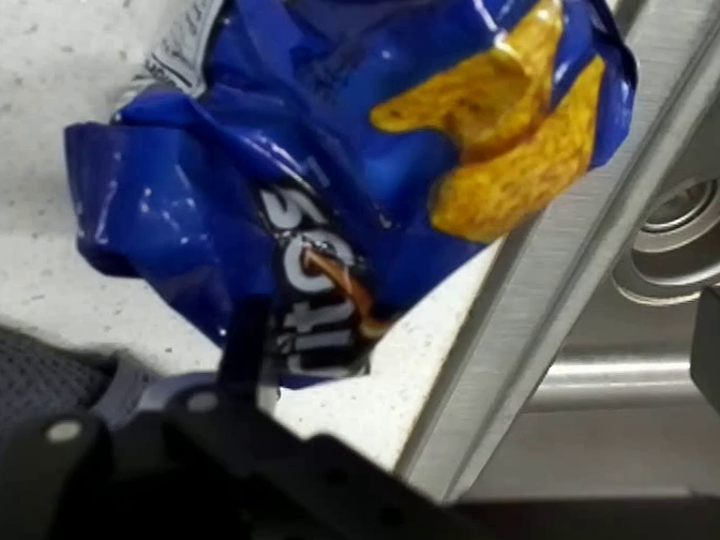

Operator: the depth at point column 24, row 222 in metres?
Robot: 0.211 m
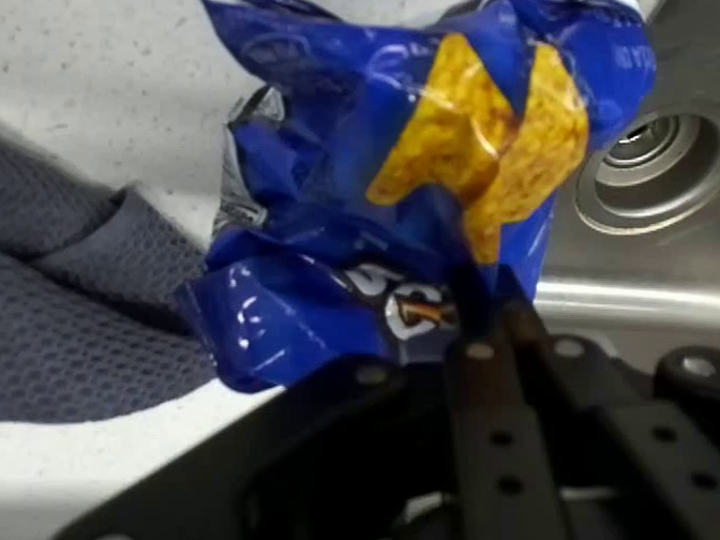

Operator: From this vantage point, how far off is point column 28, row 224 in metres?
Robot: 0.256 m
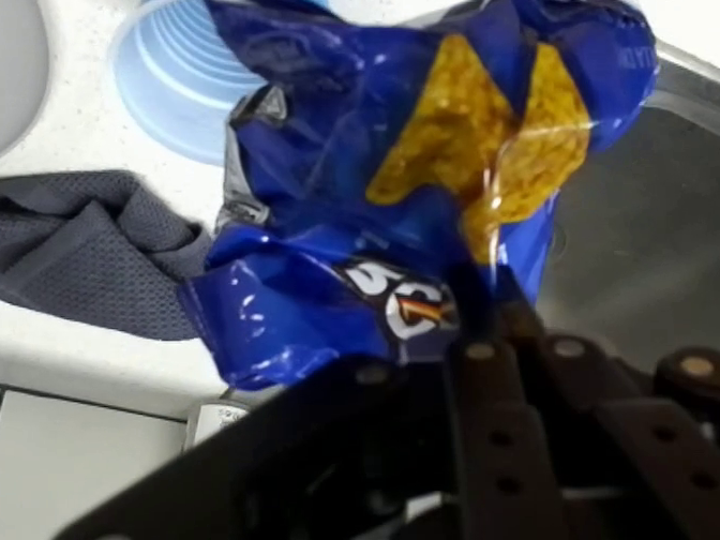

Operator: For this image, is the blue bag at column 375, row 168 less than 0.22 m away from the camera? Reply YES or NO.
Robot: YES
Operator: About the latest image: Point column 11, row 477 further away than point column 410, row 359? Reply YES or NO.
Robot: YES
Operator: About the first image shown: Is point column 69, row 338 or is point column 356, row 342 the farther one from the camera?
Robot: Point column 69, row 338
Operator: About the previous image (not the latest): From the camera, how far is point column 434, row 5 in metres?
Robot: 0.249 m
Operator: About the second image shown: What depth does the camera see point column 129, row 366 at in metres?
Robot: 0.260 m
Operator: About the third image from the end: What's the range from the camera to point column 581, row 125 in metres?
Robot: 0.136 m
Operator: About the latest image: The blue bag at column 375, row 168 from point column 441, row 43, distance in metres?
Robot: 0.026 m
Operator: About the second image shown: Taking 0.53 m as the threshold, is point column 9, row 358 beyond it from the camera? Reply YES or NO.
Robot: NO
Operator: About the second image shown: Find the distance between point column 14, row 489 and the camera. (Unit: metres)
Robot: 0.442 m
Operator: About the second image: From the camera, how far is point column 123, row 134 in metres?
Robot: 0.268 m
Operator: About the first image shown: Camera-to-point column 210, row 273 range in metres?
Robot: 0.149 m
